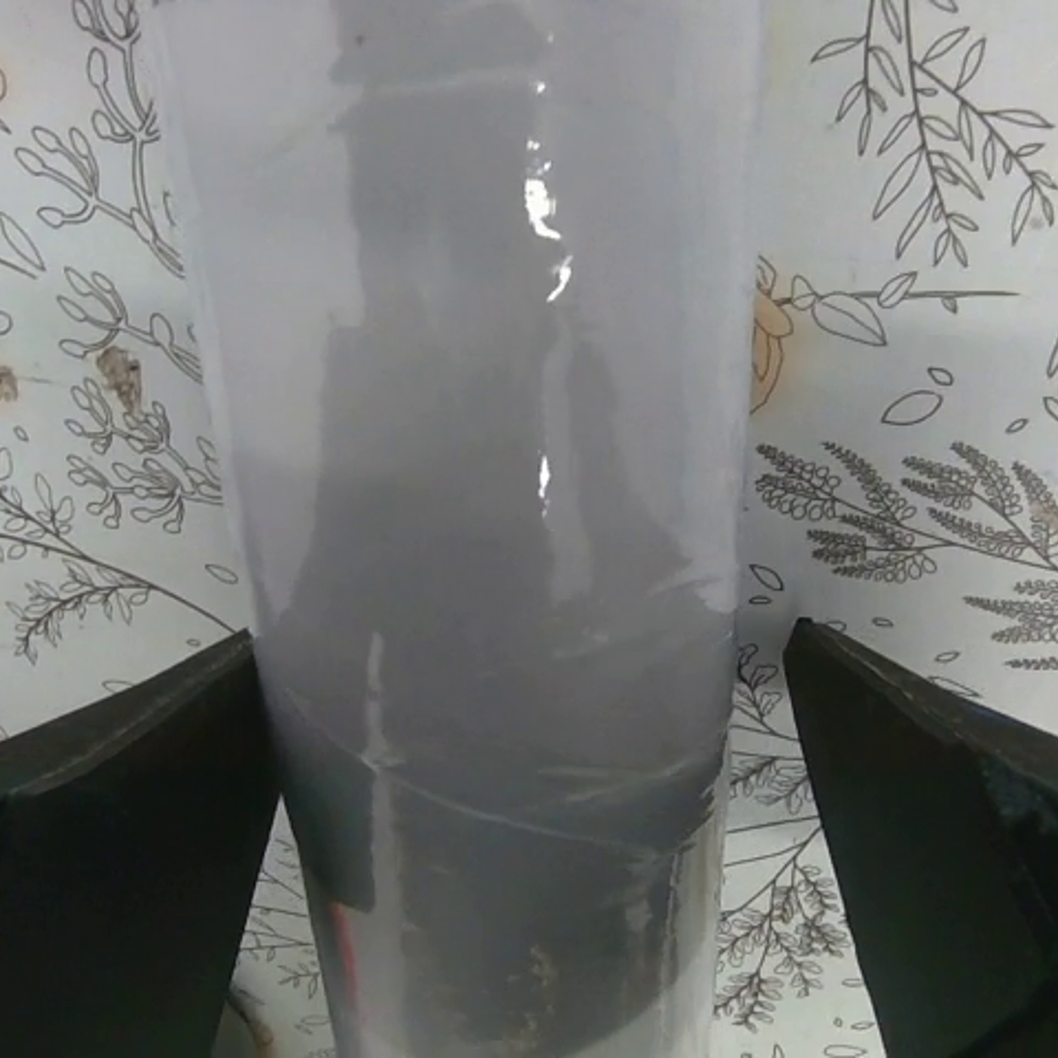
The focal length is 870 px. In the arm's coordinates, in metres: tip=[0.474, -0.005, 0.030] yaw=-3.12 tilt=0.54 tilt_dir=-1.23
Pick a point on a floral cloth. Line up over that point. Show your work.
Floral cloth: pixel (1015, 331)
Spot straight below the gripper: (547, 641)
Gap right in the image ≈ 0.068 m
Gap up in the image ≈ 0.054 m
Image right, in the arm's axes = (cos(yaw), sin(yaw)) = (cos(-3.12), sin(-3.12)) = (-1.000, -0.022)
Image up, in the arm's axes = (-sin(yaw), cos(yaw)) = (0.022, -1.000)
Move = gap right × image right + gap up × image up = 0.068 × (-1.000, -0.022) + 0.054 × (0.022, -1.000) = (-0.067, -0.055) m
Goal = tip + move = (0.474, -0.005) + (-0.067, -0.055) = (0.407, -0.060) m
Length of the move = √((-0.067)² + (-0.055)²) = 0.087 m
Lined up already (within 0.02 m)? 0.087 ≥ 0.02, so no
